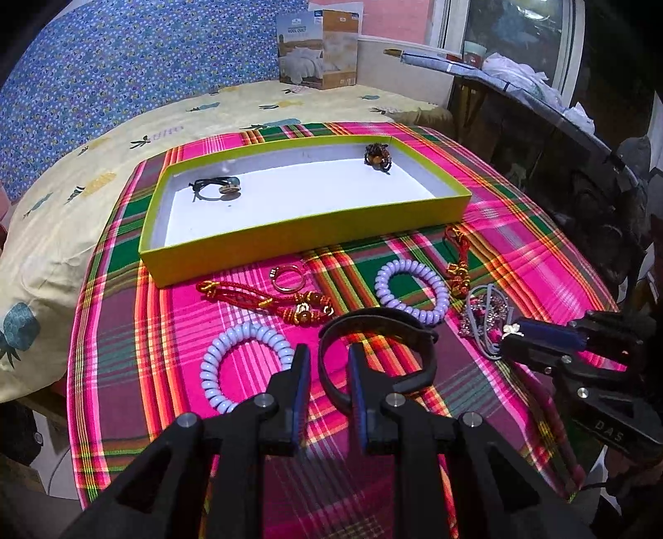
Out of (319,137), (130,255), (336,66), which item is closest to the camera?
(130,255)

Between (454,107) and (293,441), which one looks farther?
(454,107)

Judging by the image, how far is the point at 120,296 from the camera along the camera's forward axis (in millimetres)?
145

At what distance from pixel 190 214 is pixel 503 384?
0.287 meters

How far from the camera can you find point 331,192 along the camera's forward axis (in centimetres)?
23.9

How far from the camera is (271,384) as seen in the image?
0.089m

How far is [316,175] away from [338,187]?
0.110 ft

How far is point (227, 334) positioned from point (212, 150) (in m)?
0.308

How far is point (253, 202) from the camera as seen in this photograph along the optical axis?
0.220m

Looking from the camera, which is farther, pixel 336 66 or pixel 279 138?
pixel 336 66

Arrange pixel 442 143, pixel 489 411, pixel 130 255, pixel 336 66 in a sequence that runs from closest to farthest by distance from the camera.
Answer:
1. pixel 489 411
2. pixel 130 255
3. pixel 442 143
4. pixel 336 66

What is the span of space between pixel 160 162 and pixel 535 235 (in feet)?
1.745

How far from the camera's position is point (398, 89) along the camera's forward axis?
1.096m

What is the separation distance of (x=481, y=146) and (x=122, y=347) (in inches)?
57.70

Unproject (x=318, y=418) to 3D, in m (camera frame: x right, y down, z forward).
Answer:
(-0.005, 0.067, 0.115)

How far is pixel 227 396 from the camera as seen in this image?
11.7 centimetres

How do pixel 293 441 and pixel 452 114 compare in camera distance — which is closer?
pixel 293 441

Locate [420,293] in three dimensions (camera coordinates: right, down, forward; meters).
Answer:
(0.065, 0.006, 0.170)

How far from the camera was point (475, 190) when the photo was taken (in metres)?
0.285

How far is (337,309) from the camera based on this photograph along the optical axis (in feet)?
0.516

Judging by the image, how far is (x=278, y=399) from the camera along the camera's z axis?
8.1cm

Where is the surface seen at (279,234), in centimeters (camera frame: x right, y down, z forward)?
(-3.1, -3.2, 16.1)

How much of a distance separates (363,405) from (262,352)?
7.4 cm
